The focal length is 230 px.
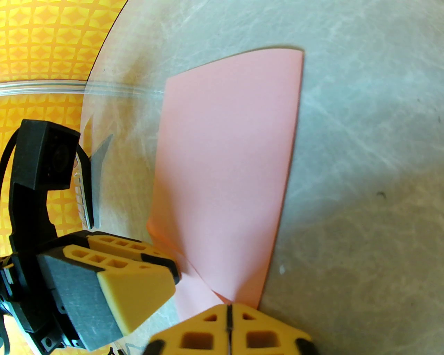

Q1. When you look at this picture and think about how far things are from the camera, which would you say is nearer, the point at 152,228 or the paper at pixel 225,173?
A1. The paper at pixel 225,173.

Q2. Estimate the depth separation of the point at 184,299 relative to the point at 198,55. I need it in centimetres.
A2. 2.2 centimeters.

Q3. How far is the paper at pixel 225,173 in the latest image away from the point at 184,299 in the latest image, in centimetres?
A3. 8.4 centimeters.

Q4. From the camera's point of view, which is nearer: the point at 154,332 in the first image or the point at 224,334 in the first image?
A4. The point at 224,334 in the first image.

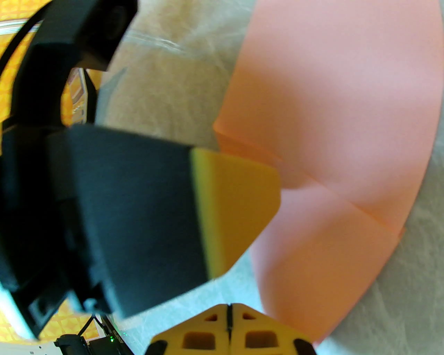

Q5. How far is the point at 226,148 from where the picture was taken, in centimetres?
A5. 11.7 centimeters.

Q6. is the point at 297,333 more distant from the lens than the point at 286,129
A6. Nope.

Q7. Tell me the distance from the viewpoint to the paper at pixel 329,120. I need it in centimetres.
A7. 7.9 centimeters.

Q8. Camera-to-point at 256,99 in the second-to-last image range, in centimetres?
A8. 8.1 centimeters.

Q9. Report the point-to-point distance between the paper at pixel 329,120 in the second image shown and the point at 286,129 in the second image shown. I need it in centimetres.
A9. 2.0 centimeters.

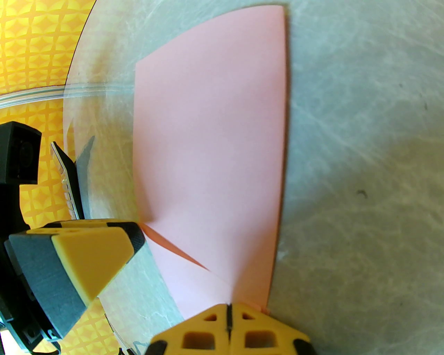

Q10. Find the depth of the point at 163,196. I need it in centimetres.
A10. 11.4 centimeters.

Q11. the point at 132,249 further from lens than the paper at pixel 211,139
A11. Yep.

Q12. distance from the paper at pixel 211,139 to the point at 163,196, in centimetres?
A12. 4.6 centimeters.

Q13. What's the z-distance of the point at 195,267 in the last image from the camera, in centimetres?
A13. 10.5 centimeters.

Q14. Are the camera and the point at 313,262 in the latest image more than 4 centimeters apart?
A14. Yep.

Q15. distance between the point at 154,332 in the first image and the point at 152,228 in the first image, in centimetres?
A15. 11.6 centimeters.

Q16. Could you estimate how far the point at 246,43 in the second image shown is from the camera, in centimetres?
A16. 10.2 centimeters.

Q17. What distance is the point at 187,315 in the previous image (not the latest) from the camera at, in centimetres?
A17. 15.5 centimeters.

